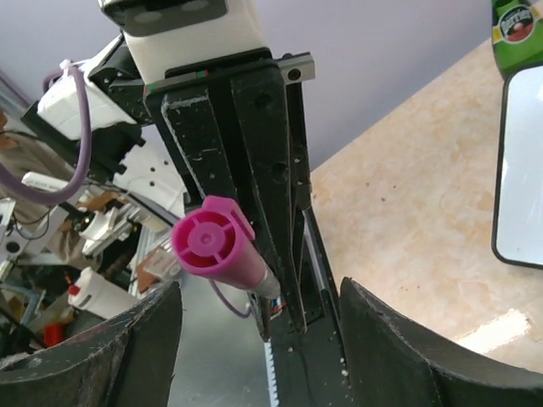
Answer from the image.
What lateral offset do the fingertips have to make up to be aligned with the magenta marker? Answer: The lateral move that lines the hand up with the magenta marker is 15mm to the left.
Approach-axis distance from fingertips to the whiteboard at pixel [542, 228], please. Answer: Counting only the direction the gripper points, the whiteboard is ahead of the jaw tips by 180mm.
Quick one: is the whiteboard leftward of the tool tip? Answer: nope
